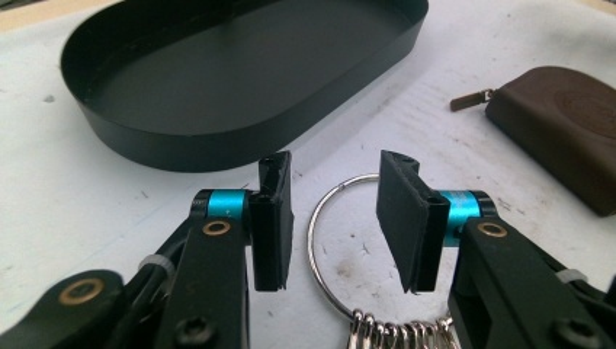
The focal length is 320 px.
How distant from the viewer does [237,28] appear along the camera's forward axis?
26.7cm

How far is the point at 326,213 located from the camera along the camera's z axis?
0.169 metres

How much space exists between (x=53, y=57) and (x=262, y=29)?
0.508ft

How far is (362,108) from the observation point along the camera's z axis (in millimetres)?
222

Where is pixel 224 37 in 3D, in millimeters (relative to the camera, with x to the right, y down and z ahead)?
(-68, -112, 257)

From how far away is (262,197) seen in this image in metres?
0.080

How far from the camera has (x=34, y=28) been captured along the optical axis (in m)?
0.239

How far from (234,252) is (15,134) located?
0.193m

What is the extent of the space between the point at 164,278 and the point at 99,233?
0.106m

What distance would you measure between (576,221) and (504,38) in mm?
209

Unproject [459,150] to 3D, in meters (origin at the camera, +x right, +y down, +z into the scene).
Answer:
(0.100, -0.016, 0.207)

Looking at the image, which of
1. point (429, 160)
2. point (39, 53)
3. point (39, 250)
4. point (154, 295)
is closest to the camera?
point (154, 295)

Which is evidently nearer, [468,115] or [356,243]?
[356,243]

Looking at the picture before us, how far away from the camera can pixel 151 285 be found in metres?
0.064

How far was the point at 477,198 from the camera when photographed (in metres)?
0.083

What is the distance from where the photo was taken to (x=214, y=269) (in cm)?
5.9

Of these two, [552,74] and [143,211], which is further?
[552,74]

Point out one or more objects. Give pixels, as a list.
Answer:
- big steel key ring [327, 246]
